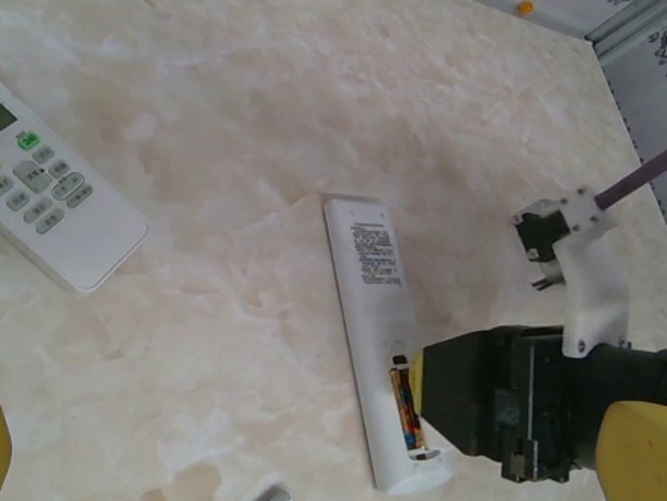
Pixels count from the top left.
camera depth of the white remote @ (x=376, y=335) - 14.5 inches
point (x=50, y=224) depth value - 11.1 inches
closest to lens, point (x=314, y=267) or point (x=521, y=178) - point (x=314, y=267)
